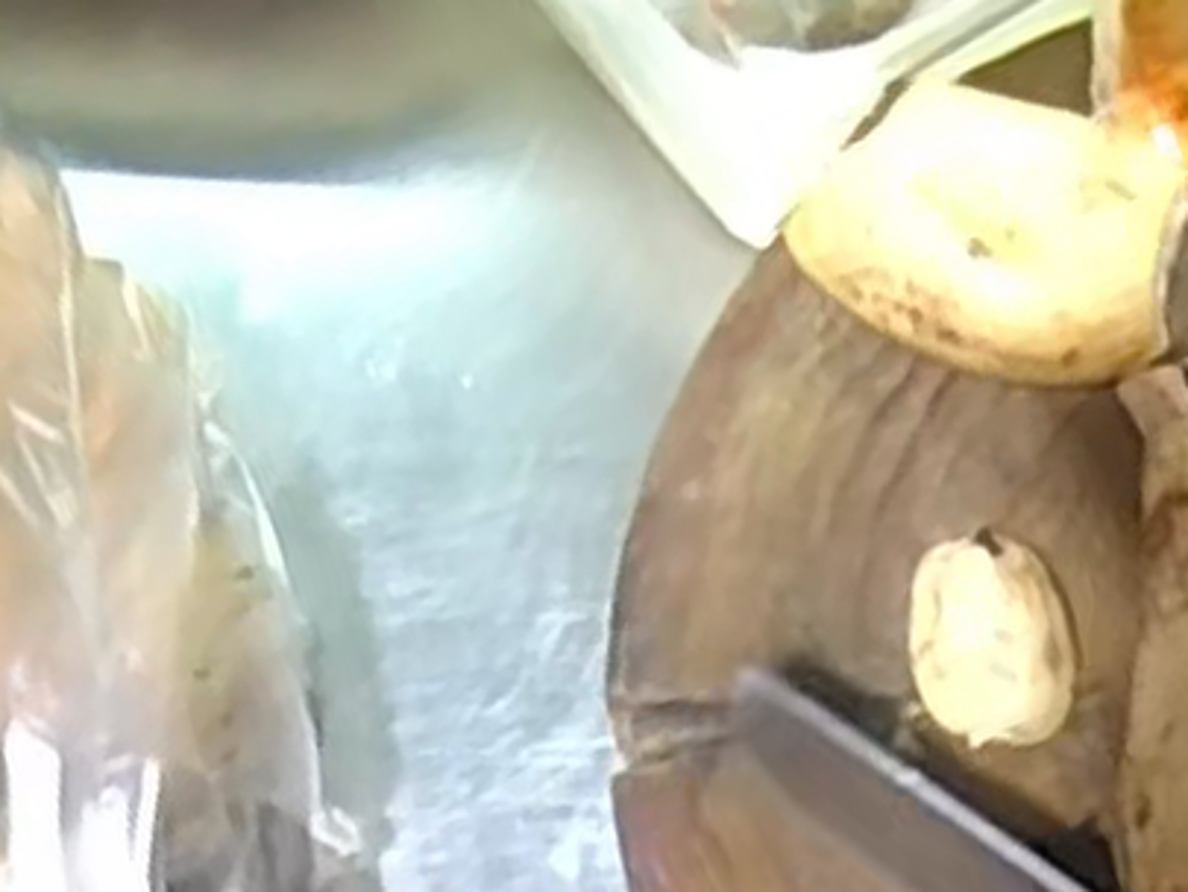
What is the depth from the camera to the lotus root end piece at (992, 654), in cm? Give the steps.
Edges: (987, 531), (987, 748)
True size parallel to the image plane ≈ 5.9 cm
Apparent size = 748 - 531 = 217 px
Focal length ≈ 2090 px
Distance = focal length * true size / apparent size = 2090 * 5.9 / 217 = 56.8 cm
